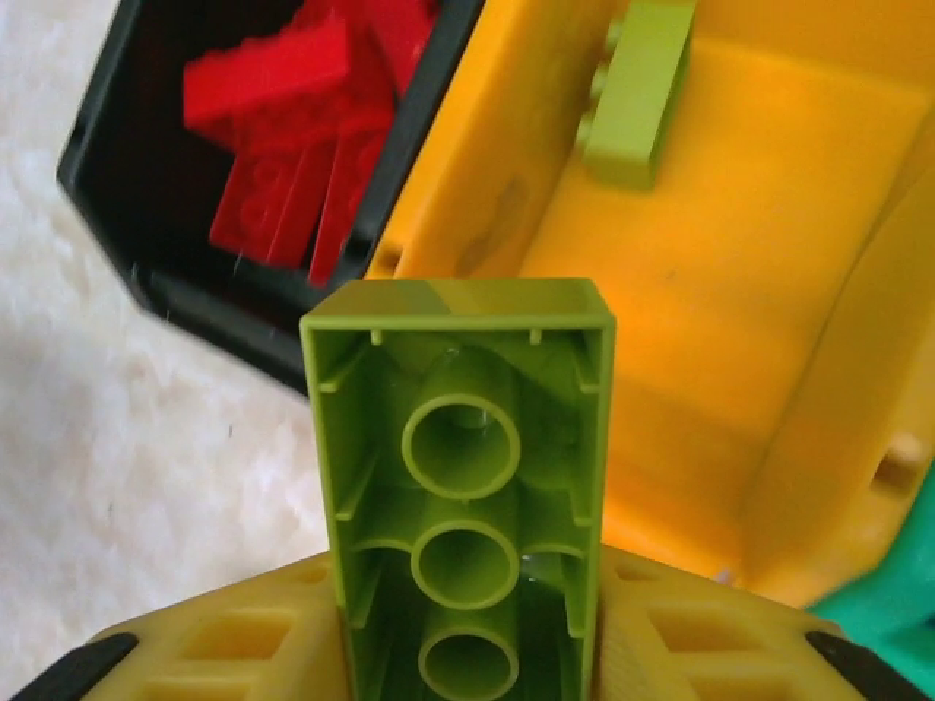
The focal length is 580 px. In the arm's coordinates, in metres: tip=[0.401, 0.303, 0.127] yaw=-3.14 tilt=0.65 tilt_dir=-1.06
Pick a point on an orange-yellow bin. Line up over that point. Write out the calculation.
Orange-yellow bin: at (731, 322)
Going straight down, the gripper lands at: (471, 573)
Offset right in the image ≈ 0.050 m
Offset up in the image ≈ 0.056 m
Image right, in the arm's axes = (cos(yaw), sin(yaw)) = (cos(-3.14), sin(-3.14)) = (-1.000, -0.002)
Image up, in the arm's axes = (-sin(yaw), cos(yaw)) = (0.002, -1.000)
Move = offset right × image right + offset up × image up = 0.050 × (-1.000, -0.002) + 0.056 × (0.002, -1.000) = (-0.050, -0.056) m
New position = tip + move = (0.401, 0.303) + (-0.050, -0.056) = (0.351, 0.247) m
Distance to move = √((-0.050)² + (-0.056)²) = 0.075 m
Lined up already (within 0.02 m)? 0.075 ≥ 0.02, so no
